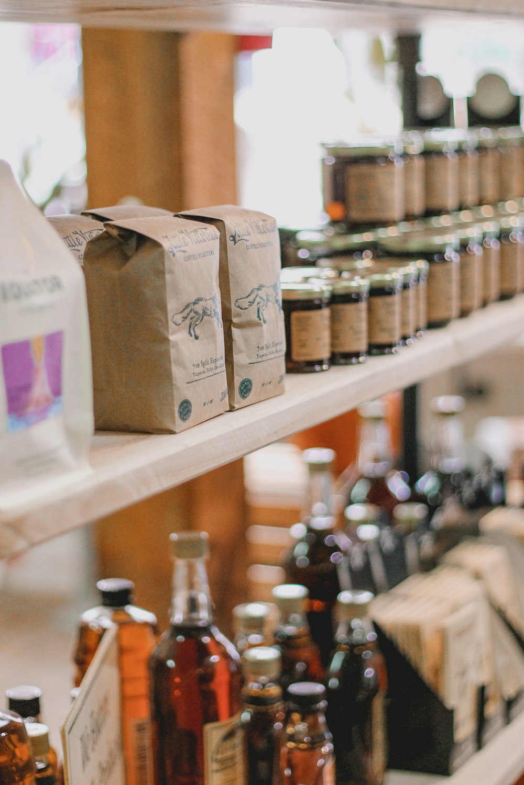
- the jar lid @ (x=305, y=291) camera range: 159 centimetres
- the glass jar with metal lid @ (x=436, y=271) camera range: 186 centimetres
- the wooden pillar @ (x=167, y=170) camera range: 222 centimetres
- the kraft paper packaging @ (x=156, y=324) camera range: 135 centimetres
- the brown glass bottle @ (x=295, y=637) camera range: 174 centimetres
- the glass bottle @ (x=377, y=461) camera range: 227 centimetres
